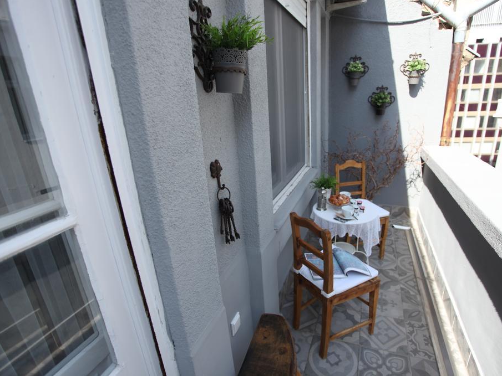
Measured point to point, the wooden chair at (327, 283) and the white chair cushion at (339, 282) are 0.13 m apart.
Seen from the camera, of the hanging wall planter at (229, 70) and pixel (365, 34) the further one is pixel (365, 34).
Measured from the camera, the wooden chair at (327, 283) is 1.57 m away.
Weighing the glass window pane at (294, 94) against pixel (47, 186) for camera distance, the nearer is pixel (47, 186).
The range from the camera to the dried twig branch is 3.34 m.
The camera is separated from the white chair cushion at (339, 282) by 1.67 m.
